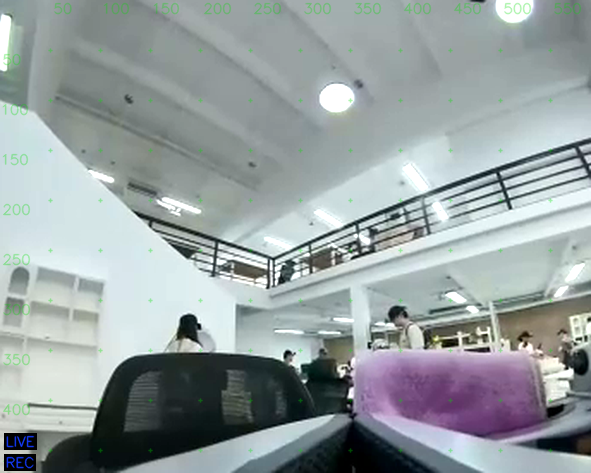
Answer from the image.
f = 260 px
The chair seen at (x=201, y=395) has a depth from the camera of 0.3 m.
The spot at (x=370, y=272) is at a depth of 4.1 m.
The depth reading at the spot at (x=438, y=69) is 4.1 m.
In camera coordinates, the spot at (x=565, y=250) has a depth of 2.6 m.
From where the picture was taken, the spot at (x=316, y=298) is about 4.9 m away.
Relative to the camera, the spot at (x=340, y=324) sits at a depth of 6.2 m.
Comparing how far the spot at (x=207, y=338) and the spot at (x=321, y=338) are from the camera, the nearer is the spot at (x=207, y=338).
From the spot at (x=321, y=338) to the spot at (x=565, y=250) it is 5.8 m.
